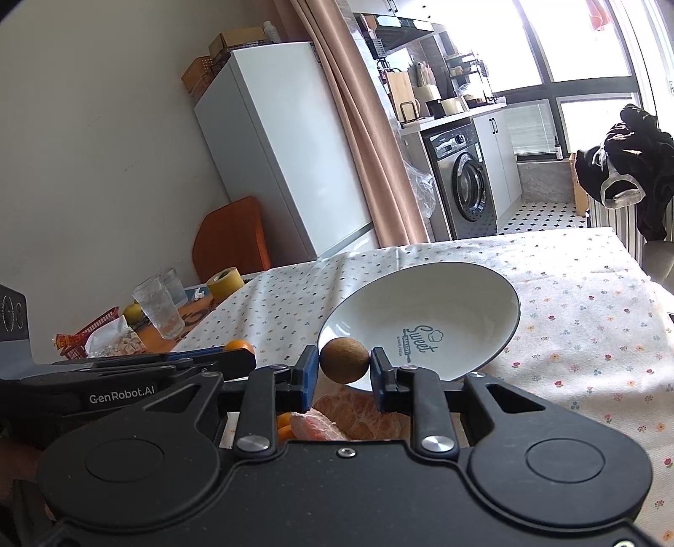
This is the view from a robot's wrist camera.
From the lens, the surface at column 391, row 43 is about 1778 millimetres away.
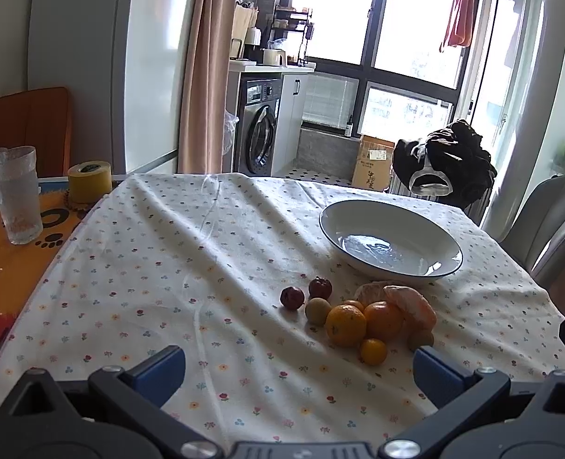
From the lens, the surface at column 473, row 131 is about 1264 millimetres away.
